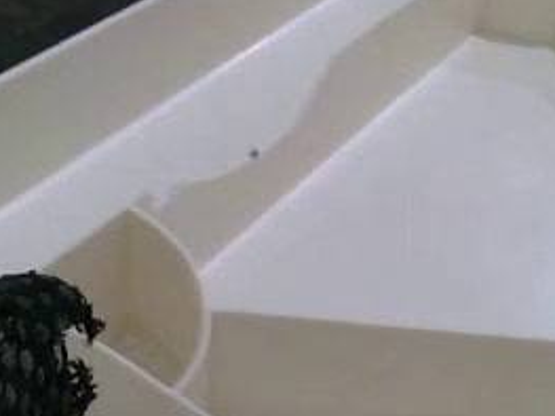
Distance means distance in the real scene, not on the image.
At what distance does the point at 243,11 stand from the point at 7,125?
93mm

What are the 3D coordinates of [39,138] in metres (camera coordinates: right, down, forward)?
(-0.064, -0.018, 0.228)

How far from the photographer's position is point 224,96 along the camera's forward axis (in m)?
0.264

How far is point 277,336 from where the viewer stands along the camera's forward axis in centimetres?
16.2

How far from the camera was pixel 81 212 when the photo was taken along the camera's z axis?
0.217 metres

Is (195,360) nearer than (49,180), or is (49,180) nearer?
(195,360)

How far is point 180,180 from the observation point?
0.214 meters

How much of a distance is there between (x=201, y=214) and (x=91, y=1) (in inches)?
5.52

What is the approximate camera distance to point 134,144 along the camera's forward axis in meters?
0.243

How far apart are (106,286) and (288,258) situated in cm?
4.8

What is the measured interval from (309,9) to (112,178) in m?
0.113

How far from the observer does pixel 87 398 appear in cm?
9.8

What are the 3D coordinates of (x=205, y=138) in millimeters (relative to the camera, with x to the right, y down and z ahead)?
(-21, -20, 246)

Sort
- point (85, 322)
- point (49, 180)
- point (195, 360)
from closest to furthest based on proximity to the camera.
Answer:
point (85, 322), point (195, 360), point (49, 180)

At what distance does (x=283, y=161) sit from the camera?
226mm

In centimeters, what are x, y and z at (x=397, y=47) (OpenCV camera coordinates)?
(3.6, -4.8, 26.5)

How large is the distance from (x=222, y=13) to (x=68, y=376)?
7.66 inches

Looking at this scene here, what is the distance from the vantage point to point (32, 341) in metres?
0.086

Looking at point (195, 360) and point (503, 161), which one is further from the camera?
point (503, 161)

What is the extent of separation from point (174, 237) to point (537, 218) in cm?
10.6

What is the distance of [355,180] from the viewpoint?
0.237m

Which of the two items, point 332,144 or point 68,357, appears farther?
point 332,144

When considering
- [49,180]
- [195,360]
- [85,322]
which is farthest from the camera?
[49,180]
